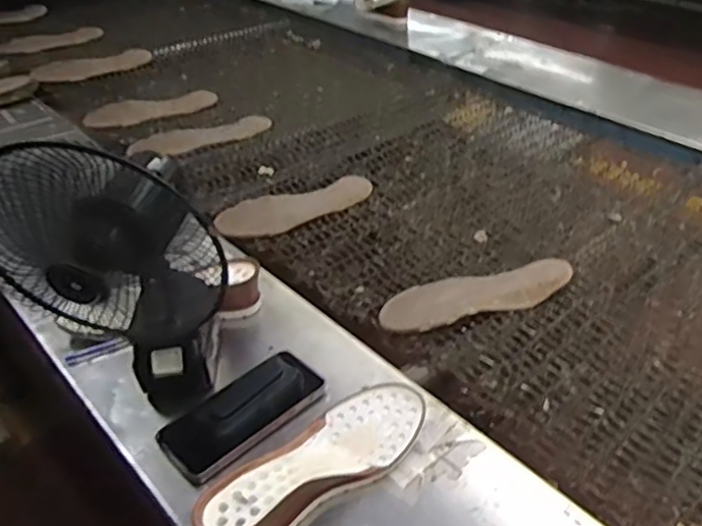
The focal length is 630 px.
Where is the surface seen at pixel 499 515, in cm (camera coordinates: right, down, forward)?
(13.3, 22.6, 55.5)

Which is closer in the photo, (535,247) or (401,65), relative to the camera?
(535,247)

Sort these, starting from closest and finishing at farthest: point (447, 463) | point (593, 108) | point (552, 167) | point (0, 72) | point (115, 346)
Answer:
1. point (447, 463)
2. point (115, 346)
3. point (552, 167)
4. point (593, 108)
5. point (0, 72)

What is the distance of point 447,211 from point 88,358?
21.84 inches

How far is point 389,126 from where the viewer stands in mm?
1309

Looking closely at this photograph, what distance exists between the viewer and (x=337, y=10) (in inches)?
78.32

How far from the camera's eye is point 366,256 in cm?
95.0

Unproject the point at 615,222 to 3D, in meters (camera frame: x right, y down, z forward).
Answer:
(0.416, -0.063, 0.950)

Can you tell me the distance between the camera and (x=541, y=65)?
4.854 feet

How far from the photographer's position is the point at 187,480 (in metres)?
0.617

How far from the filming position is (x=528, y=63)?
4.919 feet

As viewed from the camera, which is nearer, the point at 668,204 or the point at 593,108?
the point at 668,204

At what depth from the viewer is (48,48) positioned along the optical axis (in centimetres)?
188.2

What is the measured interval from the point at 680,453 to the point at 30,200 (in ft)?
2.098

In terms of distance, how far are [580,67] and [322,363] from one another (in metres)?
1.099

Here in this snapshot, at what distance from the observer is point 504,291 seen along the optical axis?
2.645 feet

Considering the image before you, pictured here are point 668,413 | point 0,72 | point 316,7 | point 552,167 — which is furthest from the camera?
point 316,7

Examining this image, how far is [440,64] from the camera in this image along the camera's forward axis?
1.530m

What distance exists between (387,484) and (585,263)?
0.465 meters

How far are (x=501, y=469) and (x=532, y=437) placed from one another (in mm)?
67

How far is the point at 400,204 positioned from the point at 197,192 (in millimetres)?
346

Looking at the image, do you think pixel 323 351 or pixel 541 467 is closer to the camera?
pixel 541 467

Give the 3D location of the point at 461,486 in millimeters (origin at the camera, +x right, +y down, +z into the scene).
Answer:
(104, 209, 583)
